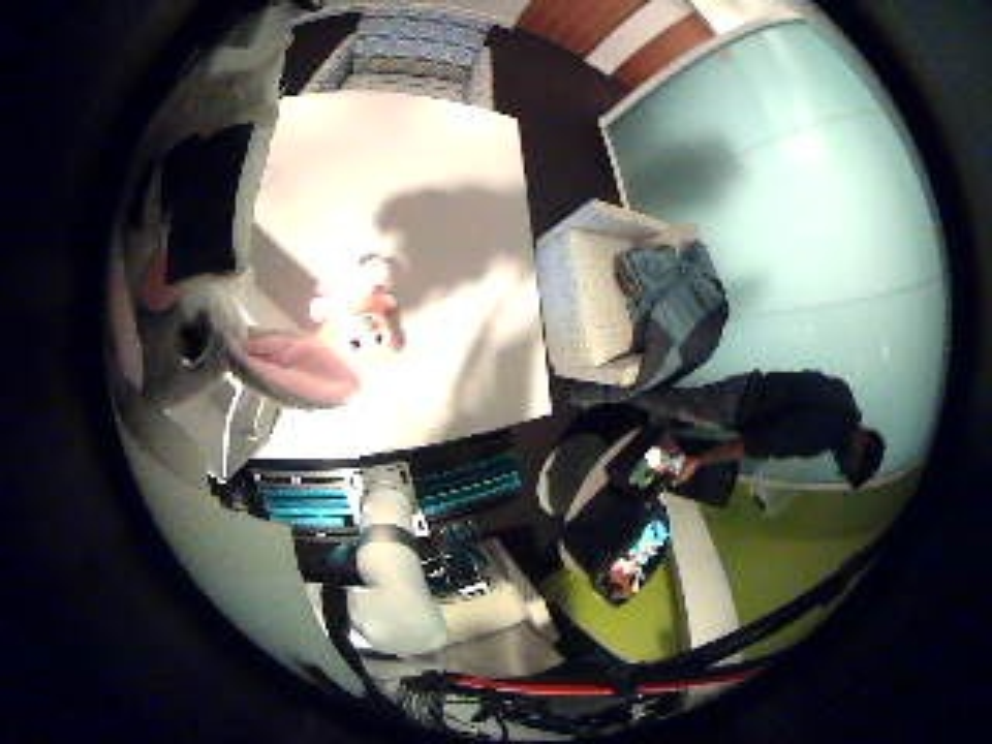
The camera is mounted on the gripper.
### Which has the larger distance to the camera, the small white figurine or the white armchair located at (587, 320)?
white armchair

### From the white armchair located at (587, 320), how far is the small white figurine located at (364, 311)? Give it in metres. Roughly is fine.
0.89

